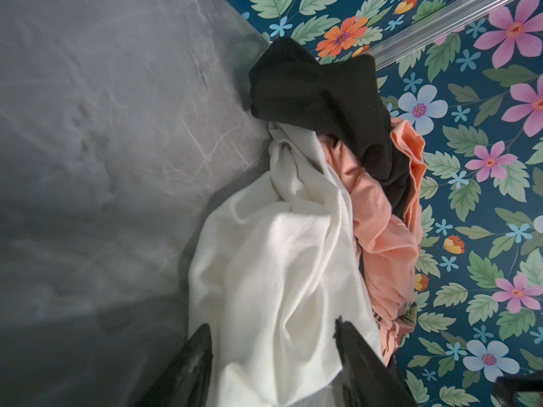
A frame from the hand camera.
Which direction, right or left, takes the gripper farther from the black garment @ (326, 99)? Return JSON.
Answer:
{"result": "left"}
The black garment @ (326, 99) remains still. In the picture, must the peach garment @ (390, 238) travel down or up to get to it? Return JSON.
Answer:
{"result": "up"}
Which 3D move takes the white cloth @ (276, 280) to the peach garment @ (390, 238), stated as camera left/right, up/down and forward/back distances? Answer in m. Positive means right and up and forward. Return JSON.
Answer:
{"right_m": 0.090, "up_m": 0.011, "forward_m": 0.066}
